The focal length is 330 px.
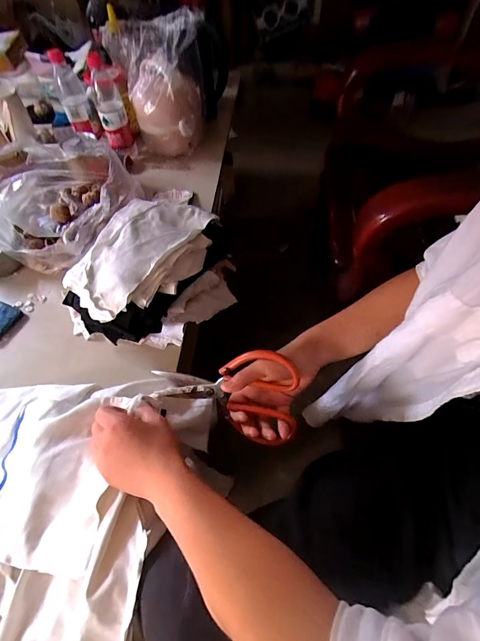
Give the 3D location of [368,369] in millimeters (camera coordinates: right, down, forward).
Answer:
(158, 60, 398)

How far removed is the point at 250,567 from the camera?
0.860 feet

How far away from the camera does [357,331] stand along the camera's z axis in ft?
1.32

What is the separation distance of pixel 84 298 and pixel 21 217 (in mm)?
359

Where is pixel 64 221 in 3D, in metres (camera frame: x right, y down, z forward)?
(-0.354, -0.199, 0.659)

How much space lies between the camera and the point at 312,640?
227 mm

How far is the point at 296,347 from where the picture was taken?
401 millimetres

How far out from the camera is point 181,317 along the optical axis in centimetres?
53.3

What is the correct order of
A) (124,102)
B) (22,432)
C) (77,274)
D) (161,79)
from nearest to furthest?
(22,432) → (77,274) → (161,79) → (124,102)

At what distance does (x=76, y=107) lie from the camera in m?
0.77

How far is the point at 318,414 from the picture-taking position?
56.6cm

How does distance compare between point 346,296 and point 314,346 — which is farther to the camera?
point 346,296

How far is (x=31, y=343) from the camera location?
0.56 meters

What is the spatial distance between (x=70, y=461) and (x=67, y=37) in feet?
5.46

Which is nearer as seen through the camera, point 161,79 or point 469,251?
point 469,251

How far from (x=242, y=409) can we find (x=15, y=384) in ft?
1.20

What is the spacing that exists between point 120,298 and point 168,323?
86 mm

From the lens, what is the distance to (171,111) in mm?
725

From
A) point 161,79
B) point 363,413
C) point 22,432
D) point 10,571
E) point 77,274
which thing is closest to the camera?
point 10,571

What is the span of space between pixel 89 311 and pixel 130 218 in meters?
0.17

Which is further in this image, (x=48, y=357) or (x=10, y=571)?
(x=48, y=357)

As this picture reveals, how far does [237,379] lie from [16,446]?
315mm

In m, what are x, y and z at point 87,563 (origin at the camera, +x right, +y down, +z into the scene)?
(-0.160, 0.255, 0.349)
